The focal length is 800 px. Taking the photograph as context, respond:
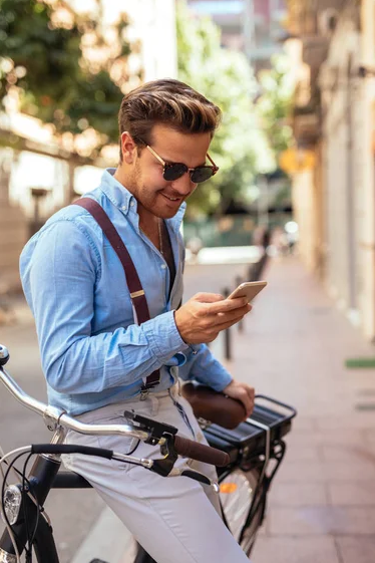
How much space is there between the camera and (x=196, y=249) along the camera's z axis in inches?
1522

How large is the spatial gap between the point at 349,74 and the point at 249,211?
43.3 meters

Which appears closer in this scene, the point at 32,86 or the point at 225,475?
the point at 225,475

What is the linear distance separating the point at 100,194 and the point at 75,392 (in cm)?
52

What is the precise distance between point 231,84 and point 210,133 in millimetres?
38652

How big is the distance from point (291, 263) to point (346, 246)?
858 inches

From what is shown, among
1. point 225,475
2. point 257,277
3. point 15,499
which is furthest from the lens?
point 257,277

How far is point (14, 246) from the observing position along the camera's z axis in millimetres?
22299

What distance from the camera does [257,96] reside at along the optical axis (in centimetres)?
5810

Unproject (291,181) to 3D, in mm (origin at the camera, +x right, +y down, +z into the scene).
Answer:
(7358, -7109, 56927)

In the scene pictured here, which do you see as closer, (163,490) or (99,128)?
(163,490)

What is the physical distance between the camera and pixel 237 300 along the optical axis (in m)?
1.81

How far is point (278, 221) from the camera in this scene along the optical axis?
56.4 metres

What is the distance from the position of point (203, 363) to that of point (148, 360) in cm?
73

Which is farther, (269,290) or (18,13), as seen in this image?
(269,290)

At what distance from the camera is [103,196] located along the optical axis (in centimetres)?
209

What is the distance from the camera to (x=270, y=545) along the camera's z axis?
4072 millimetres

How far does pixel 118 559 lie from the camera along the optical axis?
3995 mm

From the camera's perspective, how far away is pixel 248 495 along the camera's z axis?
9.79ft

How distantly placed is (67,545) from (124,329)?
277cm

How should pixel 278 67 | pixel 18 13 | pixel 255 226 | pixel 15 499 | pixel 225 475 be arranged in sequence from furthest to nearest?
pixel 255 226 > pixel 278 67 > pixel 18 13 > pixel 225 475 > pixel 15 499

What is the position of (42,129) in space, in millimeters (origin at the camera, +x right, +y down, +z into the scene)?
(-4538, -4742, 25100)

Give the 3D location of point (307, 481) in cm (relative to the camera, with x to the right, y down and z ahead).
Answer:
(76, 127, 510)
